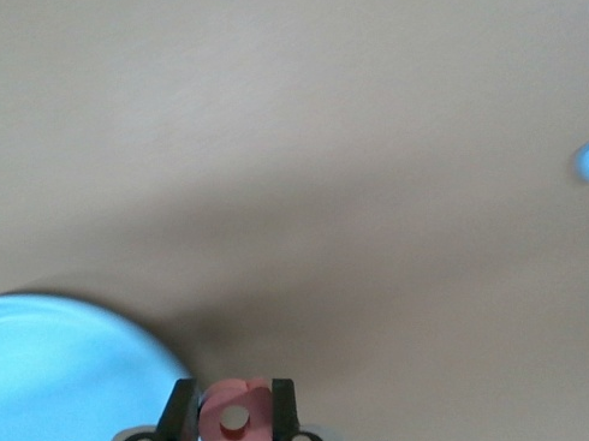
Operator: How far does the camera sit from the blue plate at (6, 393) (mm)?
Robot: 250 millimeters
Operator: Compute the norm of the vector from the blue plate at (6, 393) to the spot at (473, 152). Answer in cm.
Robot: 30.7 centimeters
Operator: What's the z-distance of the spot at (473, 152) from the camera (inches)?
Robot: 11.3 inches
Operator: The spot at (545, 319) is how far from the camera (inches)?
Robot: 12.4 inches
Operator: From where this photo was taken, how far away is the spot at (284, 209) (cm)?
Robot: 27.1 centimeters
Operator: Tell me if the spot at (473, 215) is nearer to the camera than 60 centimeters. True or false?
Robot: true
